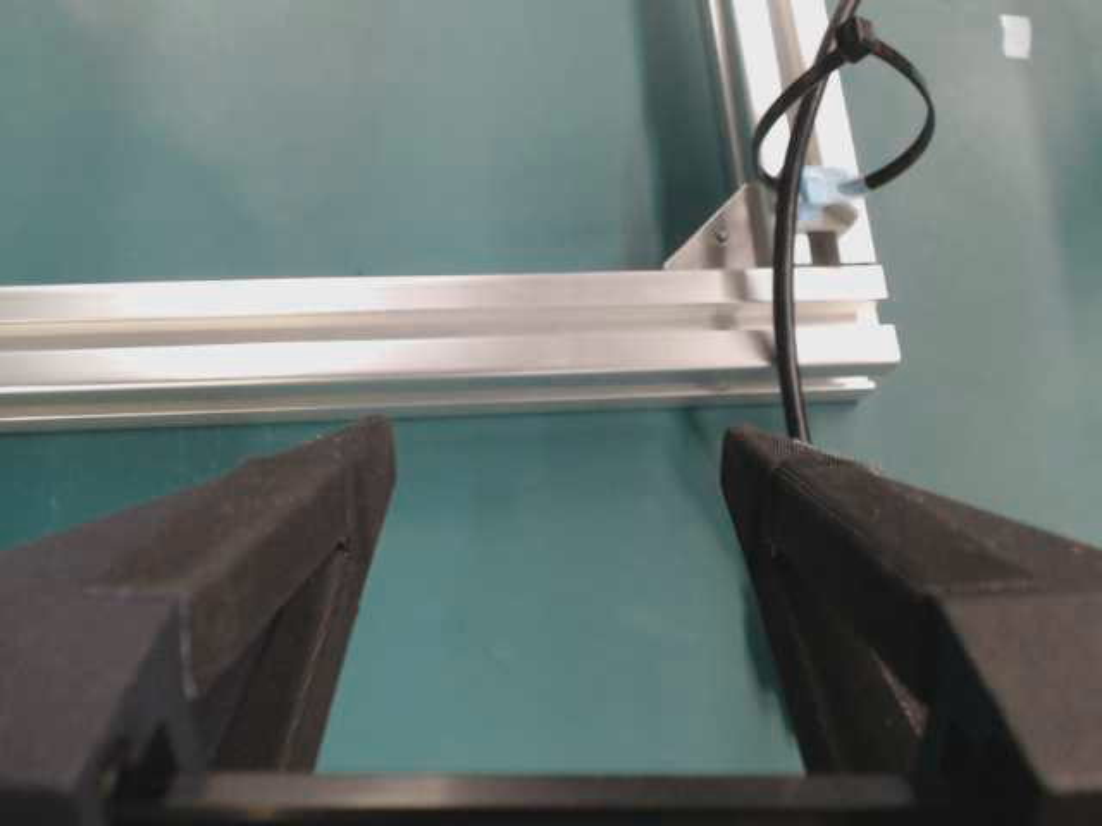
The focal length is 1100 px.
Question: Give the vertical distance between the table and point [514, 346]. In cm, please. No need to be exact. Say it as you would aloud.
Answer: Three centimetres.

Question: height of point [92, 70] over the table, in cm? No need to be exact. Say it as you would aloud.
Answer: Zero centimetres.

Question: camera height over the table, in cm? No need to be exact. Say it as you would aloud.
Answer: Twenty-nine centimetres.

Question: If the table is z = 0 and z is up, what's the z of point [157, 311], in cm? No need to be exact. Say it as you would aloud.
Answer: Three centimetres.

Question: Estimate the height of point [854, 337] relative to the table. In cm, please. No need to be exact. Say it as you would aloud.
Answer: Three centimetres.

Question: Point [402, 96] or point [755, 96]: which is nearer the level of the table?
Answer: Point [402, 96].

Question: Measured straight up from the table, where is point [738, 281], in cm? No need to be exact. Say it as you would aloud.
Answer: Three centimetres.

